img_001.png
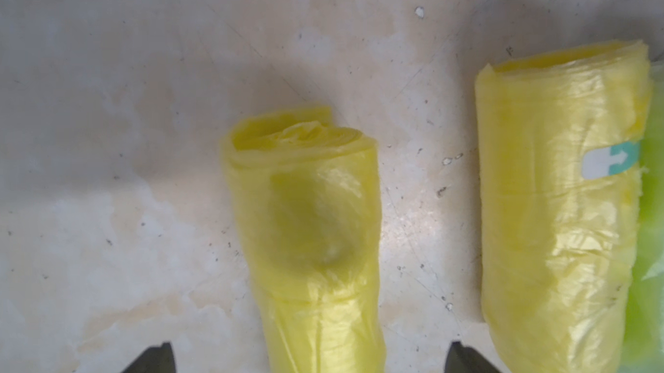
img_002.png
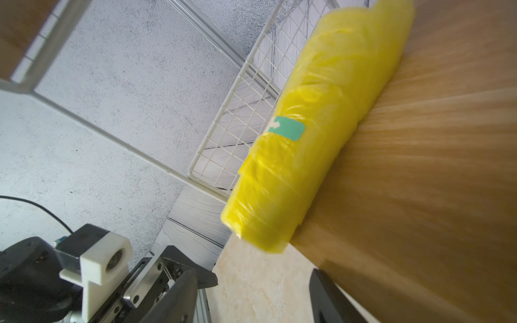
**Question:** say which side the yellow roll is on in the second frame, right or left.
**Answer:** Right

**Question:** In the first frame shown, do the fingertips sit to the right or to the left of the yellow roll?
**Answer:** Left

